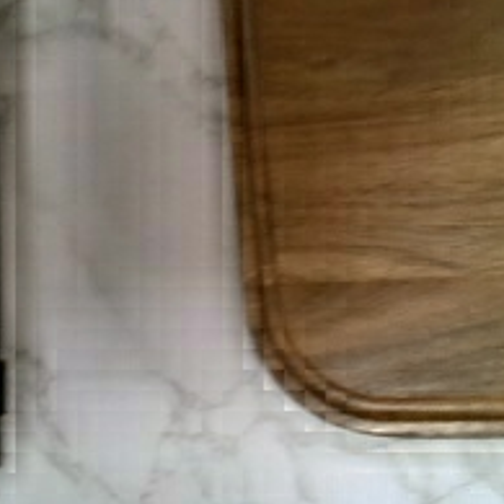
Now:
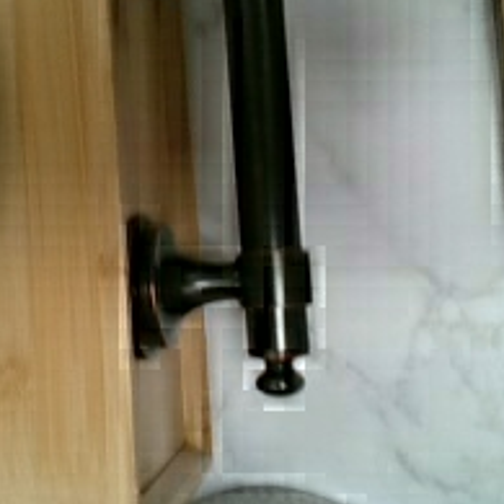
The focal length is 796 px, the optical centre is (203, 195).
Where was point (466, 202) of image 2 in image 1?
[208, 315]
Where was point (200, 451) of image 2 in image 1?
out of view
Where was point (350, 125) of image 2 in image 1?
[106, 241]
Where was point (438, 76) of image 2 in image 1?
[184, 196]
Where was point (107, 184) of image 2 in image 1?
out of view
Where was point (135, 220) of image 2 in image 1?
out of view
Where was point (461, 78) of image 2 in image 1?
[205, 199]
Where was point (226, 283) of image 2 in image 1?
out of view
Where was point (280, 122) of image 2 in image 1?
out of view
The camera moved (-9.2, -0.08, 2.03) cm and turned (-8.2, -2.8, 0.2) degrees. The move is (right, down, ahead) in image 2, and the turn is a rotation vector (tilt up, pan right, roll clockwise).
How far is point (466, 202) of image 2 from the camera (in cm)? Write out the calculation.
Same point in image 1: (208, 315)
Lens distortion: small
Corrected for the turn = (208, 315) rotated by (8.2, 2.8, -0.2) degrees = (247, 200)
Parallax in x = 247 - 466 = -219 px
Pixels from centre = 247 - 203 = 44 px
Depth = (focal length * move right - pixels from centre * move ahead) / parallax = (796 * (-9.2) - 44 * 2.03) / (-219) = (-7323.2 - 89.32) / (-219) = -7412.52 / (-219) = 33.8 cm
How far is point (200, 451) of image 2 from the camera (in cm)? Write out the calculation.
Same point in image 1: out of view, so can't triangulate
Estimated depth: about 33.5 cm
